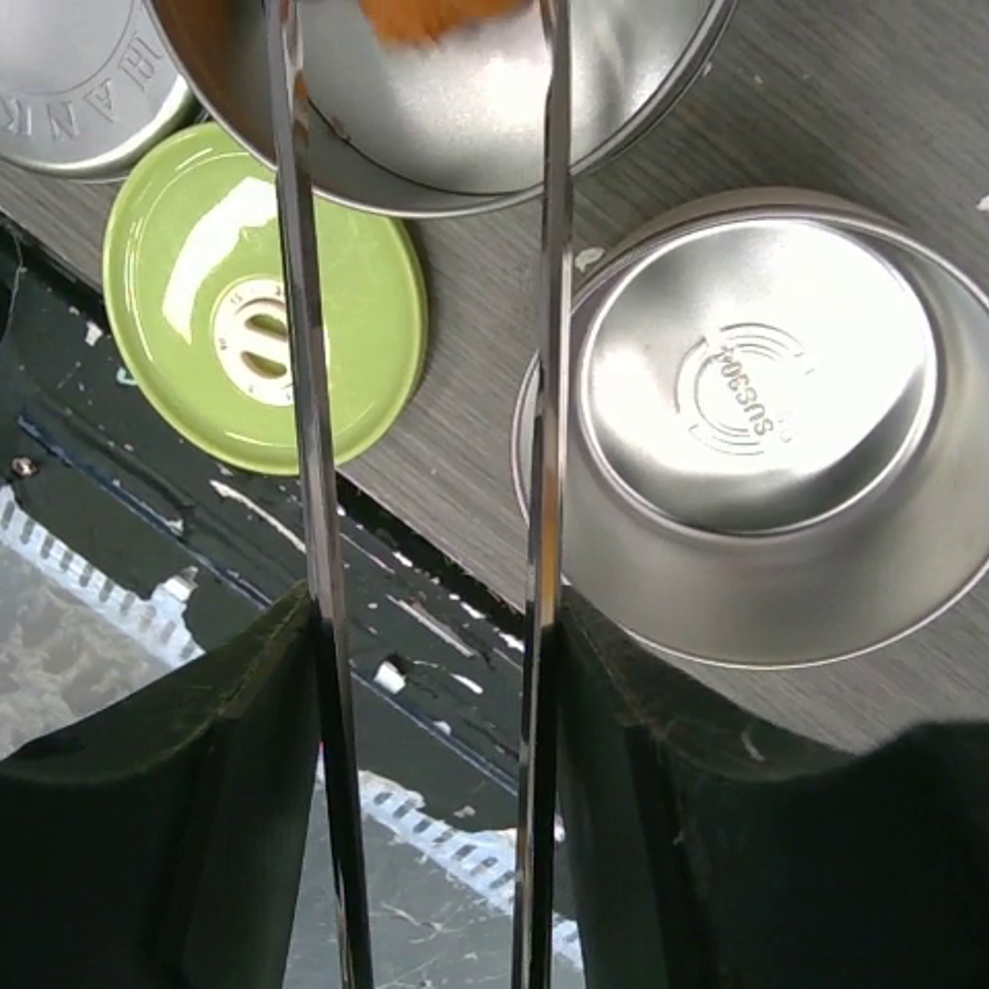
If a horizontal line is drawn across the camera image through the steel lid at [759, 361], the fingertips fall below it.
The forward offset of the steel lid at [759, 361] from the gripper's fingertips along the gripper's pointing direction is 9.9 centimeters.
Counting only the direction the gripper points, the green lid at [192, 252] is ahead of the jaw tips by 14.9 centimeters.
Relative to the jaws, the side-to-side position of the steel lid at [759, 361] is 9.2 centimeters right.
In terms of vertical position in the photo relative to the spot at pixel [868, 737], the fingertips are further up.
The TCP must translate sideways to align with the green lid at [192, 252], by 8.1 centimeters left.
